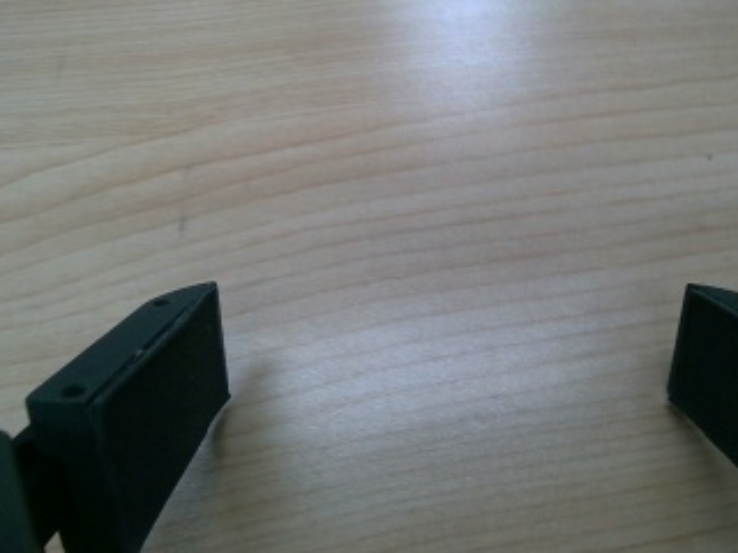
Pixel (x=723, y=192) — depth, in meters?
0.118 m

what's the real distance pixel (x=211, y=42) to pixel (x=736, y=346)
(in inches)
6.3 in

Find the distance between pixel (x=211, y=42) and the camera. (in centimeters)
15.9 cm

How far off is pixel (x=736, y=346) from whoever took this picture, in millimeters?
70 mm

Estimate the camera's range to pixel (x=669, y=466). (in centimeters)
9.1 cm

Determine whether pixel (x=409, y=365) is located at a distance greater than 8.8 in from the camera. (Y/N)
N

